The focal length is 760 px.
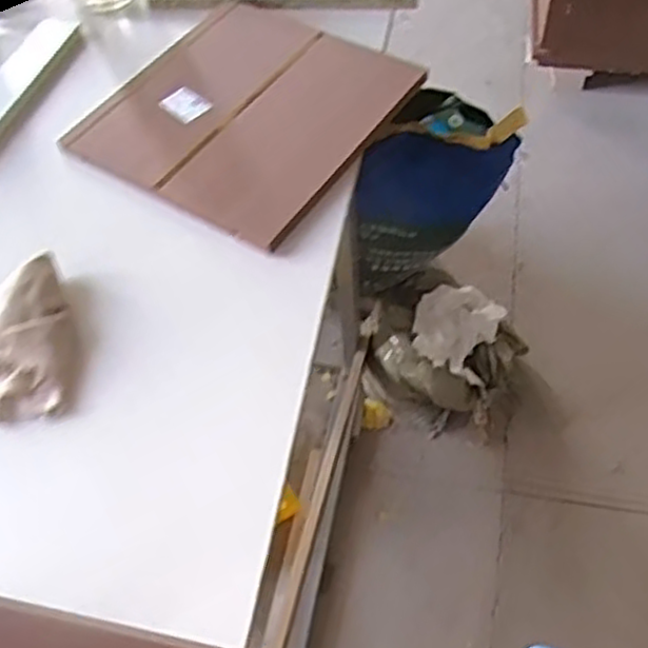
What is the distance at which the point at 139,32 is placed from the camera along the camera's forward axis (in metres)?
1.140

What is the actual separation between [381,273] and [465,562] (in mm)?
564

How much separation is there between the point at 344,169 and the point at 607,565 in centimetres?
93.6

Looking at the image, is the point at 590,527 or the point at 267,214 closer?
the point at 267,214

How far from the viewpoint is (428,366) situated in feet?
4.904

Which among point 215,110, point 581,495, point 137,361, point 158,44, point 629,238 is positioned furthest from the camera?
point 629,238

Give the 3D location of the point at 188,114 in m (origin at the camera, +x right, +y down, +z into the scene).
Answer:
(-0.179, -0.276, 0.997)

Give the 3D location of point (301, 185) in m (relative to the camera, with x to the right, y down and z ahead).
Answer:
(-0.026, -0.161, 0.884)

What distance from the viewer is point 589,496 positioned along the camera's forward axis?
5.036ft

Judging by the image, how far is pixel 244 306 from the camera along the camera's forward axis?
83.3 centimetres

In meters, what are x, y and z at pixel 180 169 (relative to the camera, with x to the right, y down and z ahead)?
(-0.176, -0.190, 0.928)

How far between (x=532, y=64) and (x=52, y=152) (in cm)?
165.3

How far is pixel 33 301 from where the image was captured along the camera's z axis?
794 millimetres

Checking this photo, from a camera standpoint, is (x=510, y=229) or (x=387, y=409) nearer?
(x=387, y=409)

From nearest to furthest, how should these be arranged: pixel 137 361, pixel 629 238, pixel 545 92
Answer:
1. pixel 137 361
2. pixel 629 238
3. pixel 545 92

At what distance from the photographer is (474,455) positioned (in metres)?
1.555

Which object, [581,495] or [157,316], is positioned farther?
[581,495]

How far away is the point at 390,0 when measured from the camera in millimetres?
1120

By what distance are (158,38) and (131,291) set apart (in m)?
0.471

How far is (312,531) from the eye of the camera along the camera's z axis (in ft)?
4.704

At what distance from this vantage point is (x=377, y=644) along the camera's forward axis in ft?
4.413

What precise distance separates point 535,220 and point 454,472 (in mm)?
782

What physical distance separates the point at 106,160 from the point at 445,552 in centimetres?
94.2
